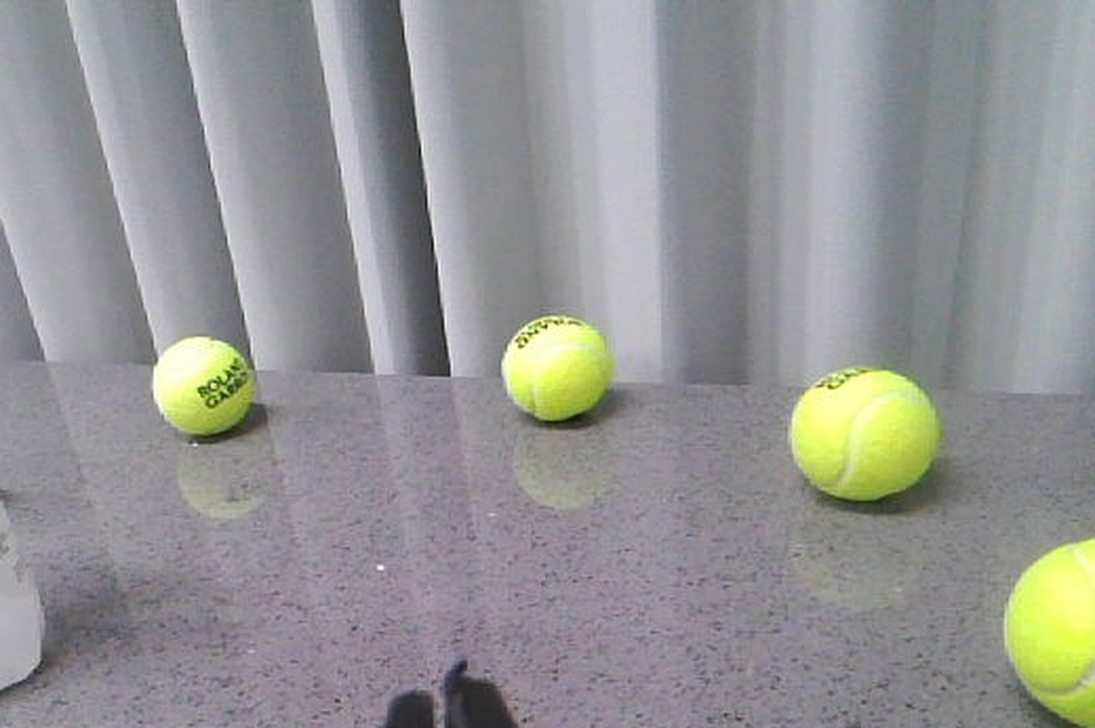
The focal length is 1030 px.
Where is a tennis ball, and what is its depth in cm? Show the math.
Location: (866, 426)
Opposite edges: (865, 369), (865, 499)
Size in pixels = 499 - 369 = 130 px
Physical size ≈ 6.3 cm
Depth = focal length * physical size / size in pixels = 1030 * 6.3 / 130 = 49.9 cm
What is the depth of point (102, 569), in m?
0.575
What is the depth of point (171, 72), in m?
0.786
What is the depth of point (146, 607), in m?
0.531
